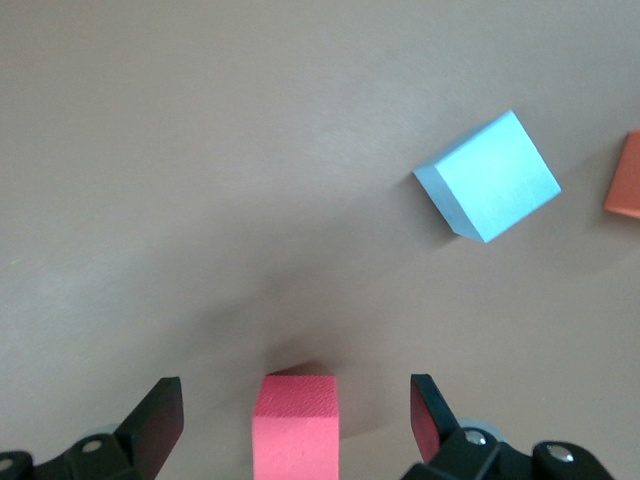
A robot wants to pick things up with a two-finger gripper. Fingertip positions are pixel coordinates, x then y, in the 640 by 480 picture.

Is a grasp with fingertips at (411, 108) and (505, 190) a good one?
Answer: No

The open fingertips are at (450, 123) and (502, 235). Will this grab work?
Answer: Yes

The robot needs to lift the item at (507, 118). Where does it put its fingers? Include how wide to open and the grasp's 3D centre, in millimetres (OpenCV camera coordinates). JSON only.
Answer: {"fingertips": [[477, 242], [481, 112]], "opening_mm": 90, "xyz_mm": [110, -44, 271]}

